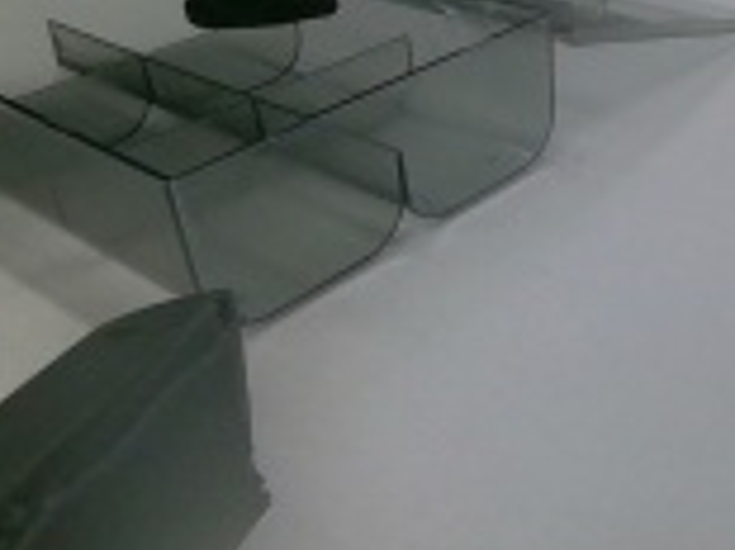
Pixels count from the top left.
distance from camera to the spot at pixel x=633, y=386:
8 inches
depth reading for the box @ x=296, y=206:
10 inches
